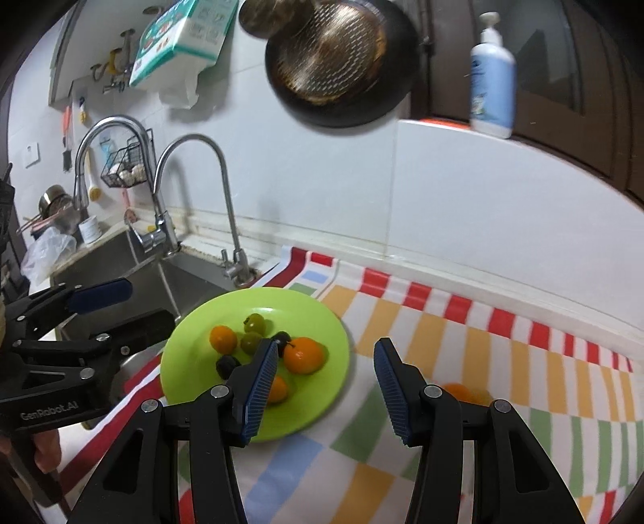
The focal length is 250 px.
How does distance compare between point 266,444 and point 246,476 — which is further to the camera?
point 266,444

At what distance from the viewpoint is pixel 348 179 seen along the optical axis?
0.341m

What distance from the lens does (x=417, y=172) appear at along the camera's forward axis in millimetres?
287

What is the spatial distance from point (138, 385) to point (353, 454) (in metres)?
0.256

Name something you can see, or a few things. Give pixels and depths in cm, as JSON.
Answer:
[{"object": "lime green plate", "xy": [322, 387], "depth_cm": 22.3}, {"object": "striped cloth", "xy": [503, 355], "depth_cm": 25.3}]

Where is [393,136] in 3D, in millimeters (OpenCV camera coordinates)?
(88, -182, 275)

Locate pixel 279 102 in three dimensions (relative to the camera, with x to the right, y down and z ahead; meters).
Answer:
(-0.073, -0.275, 0.314)

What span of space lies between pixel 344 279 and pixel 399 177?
0.583 ft

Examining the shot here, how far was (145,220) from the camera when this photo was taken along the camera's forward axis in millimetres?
720

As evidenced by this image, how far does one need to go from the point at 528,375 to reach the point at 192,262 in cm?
63.1

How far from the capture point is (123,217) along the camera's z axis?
0.781 m

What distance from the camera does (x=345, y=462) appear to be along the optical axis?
6.73 inches

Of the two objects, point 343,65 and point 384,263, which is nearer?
point 343,65

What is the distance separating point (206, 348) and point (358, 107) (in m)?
0.349

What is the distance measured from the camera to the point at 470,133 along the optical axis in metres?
0.225

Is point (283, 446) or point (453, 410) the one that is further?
point (283, 446)

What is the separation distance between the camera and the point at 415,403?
73mm

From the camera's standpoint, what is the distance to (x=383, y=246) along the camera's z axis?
0.371 m
